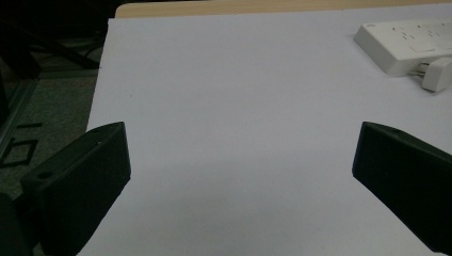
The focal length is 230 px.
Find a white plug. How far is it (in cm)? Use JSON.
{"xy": [438, 75], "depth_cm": 28.0}
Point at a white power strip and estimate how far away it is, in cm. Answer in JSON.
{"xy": [405, 43], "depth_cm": 31.7}
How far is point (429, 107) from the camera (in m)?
0.280
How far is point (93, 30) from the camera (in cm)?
130.8
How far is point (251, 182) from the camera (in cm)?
21.0
